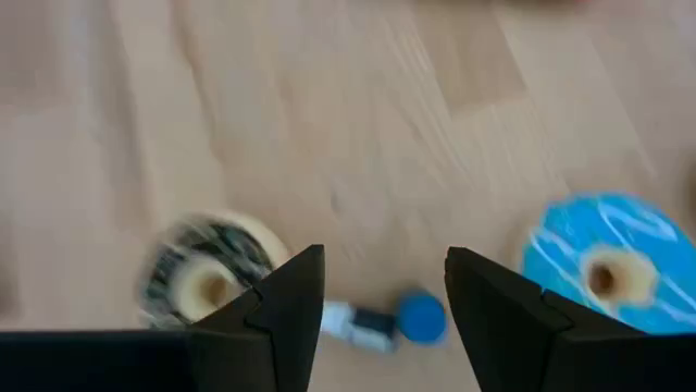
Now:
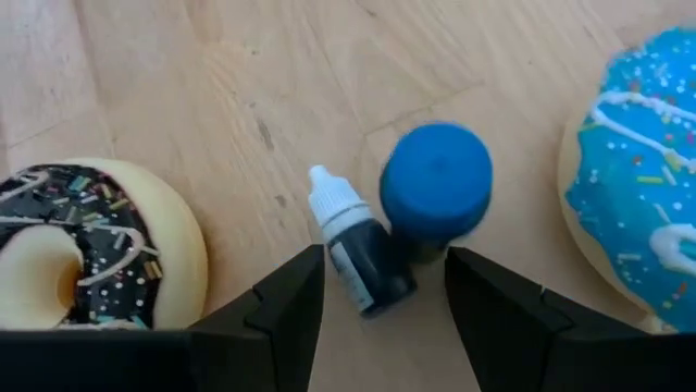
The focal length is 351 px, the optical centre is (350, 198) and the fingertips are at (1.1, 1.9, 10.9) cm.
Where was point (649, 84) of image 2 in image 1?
[562, 232]
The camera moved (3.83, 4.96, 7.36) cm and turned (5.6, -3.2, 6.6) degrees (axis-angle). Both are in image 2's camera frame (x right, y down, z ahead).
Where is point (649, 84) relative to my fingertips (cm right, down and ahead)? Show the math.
Match in image 1: (562, 232)
Lens distortion: small
Without the rotation = (562, 232) rotated by (-5.6, 3.2, -6.6) degrees = (597, 242)
Disparity in y = 242 - 84 = 158 px
Pixels from centre = 242 - 198 = 44 px
Depth = (focal length × move down - pixels from centre × move ahead) / disparity = (351 × 4.96 - 44 × 7.36) / 158 = (1740.96 - 323.84) / 158 = 1417.12 / 158 = 9.0 cm
Right of the camera ≈ 7.8 cm
Down from the camera ≈ -3.0 cm
Offset = (right, down, depth) - fingertips = (7.8, -3.0, 9.0) - (1.1, 1.9, 10.9) = (6.7, -4.9, -1.9) cm
Would closing now pinch that exact spot? no
